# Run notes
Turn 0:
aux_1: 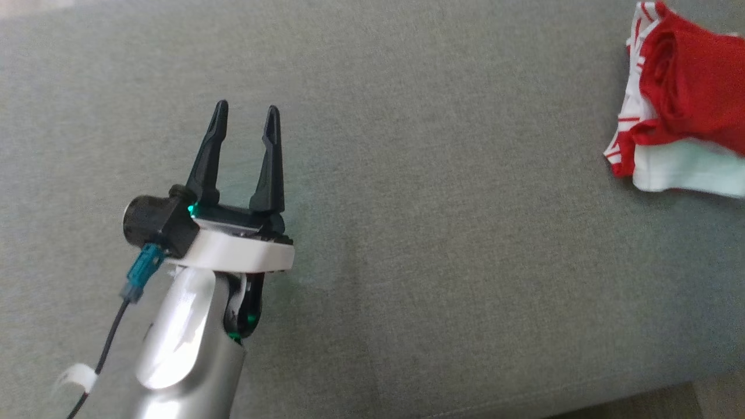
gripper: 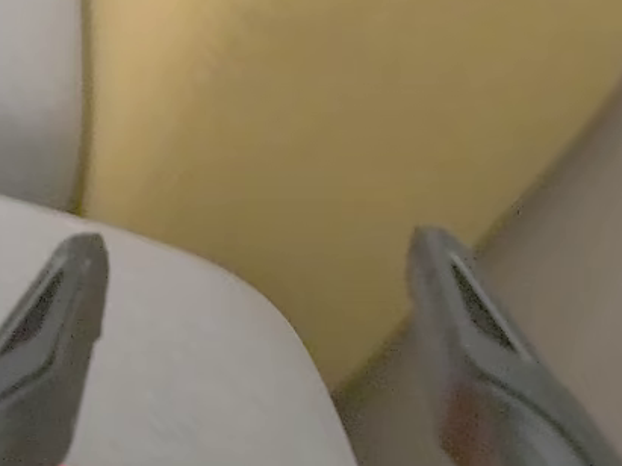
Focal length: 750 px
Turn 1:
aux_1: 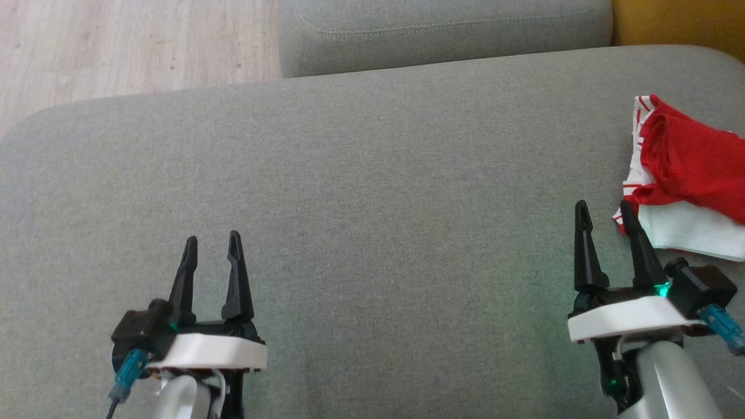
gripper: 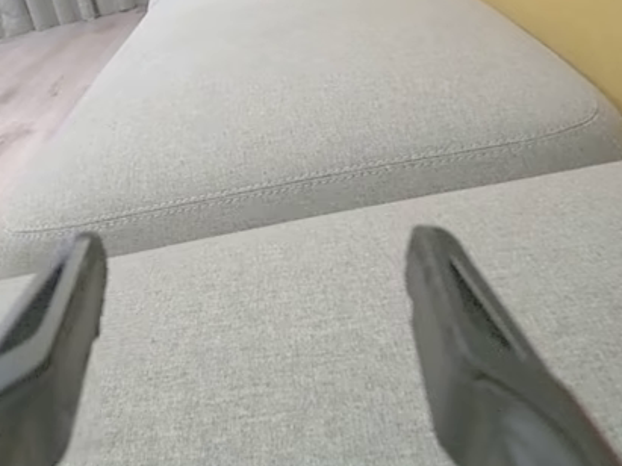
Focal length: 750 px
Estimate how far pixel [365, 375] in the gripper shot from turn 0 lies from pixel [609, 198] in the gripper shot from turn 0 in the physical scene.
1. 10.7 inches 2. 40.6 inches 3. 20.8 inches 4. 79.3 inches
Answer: 1. 10.7 inches
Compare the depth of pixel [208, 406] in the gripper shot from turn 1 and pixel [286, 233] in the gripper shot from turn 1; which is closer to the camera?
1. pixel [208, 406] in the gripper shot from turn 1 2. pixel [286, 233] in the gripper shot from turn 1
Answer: 1. pixel [208, 406] in the gripper shot from turn 1
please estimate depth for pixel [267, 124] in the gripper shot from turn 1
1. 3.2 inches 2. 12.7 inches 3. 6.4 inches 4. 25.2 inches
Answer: 4. 25.2 inches
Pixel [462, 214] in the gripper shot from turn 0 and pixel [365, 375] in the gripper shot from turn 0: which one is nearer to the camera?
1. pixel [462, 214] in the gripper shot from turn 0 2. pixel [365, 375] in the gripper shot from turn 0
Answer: 1. pixel [462, 214] in the gripper shot from turn 0
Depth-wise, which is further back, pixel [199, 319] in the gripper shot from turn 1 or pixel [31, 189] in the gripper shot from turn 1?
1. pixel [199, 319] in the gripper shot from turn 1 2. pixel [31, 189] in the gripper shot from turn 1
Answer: 2. pixel [31, 189] in the gripper shot from turn 1
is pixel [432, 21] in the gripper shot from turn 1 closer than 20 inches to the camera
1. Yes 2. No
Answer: 2. No
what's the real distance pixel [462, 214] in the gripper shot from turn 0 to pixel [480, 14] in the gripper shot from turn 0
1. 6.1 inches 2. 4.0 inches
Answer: 1. 6.1 inches
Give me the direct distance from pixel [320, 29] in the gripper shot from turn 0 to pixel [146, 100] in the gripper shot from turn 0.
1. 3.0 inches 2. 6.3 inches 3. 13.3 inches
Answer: 2. 6.3 inches
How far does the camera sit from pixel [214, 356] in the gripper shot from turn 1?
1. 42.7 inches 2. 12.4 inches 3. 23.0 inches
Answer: 2. 12.4 inches
